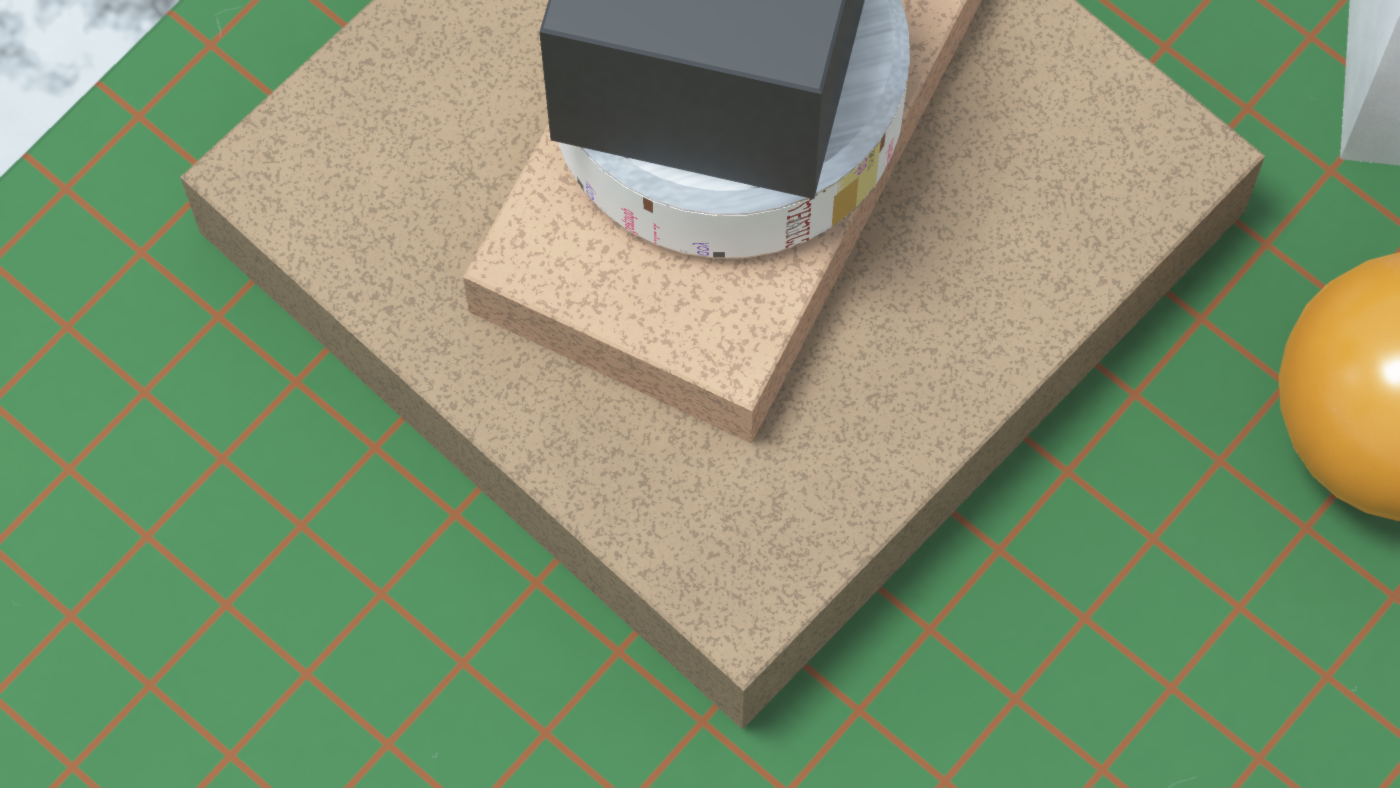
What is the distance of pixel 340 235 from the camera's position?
861 mm

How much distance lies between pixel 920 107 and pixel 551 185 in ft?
0.31

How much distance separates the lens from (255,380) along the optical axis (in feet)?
2.91

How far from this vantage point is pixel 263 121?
872mm

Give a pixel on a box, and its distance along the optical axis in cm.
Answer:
[882, 385], 84.7 cm

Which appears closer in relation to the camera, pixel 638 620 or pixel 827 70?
pixel 827 70

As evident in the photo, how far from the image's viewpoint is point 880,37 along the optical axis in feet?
2.67

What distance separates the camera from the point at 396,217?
0.86 meters

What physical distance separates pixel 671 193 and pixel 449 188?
0.08 metres

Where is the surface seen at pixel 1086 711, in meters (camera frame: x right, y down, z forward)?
(0.095, 0.078, 0.857)

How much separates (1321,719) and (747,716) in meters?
0.14

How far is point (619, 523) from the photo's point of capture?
0.83 m

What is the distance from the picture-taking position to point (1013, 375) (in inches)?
33.39

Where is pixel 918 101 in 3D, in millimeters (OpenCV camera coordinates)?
(53, -71, 855)

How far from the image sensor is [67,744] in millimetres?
855

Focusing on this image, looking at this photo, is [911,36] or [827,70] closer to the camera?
[827,70]

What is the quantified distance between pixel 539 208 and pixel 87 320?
0.13 meters
